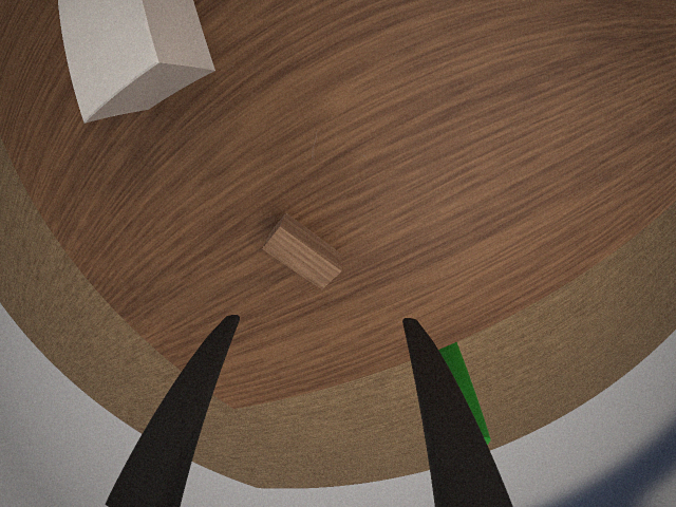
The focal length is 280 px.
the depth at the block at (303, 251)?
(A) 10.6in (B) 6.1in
(B) 6.1in
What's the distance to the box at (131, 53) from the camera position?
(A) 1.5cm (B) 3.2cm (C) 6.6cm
(C) 6.6cm
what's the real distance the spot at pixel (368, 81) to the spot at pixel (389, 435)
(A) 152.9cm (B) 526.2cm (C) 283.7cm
(C) 283.7cm
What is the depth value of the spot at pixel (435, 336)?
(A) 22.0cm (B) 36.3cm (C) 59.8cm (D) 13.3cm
(A) 22.0cm
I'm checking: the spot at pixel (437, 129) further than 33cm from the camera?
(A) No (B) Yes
(A) No
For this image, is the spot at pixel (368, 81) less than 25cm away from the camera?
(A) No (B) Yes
(B) Yes
